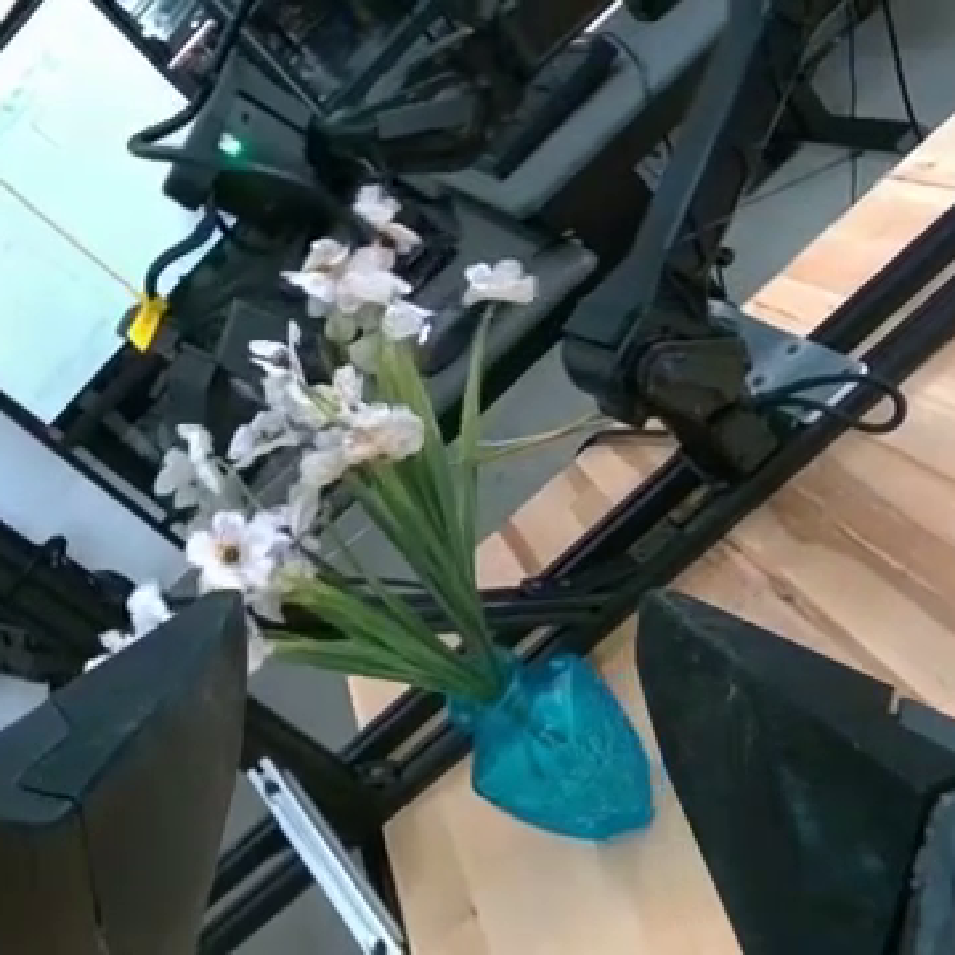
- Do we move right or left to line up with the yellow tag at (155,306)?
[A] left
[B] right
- A
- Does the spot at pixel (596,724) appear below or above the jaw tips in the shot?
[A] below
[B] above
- A
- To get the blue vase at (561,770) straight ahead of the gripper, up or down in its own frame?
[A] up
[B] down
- B
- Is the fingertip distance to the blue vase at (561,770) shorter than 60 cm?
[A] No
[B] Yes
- B
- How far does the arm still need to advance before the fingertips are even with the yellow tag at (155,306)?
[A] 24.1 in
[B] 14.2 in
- B
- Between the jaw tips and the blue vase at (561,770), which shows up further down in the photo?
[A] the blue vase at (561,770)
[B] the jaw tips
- A
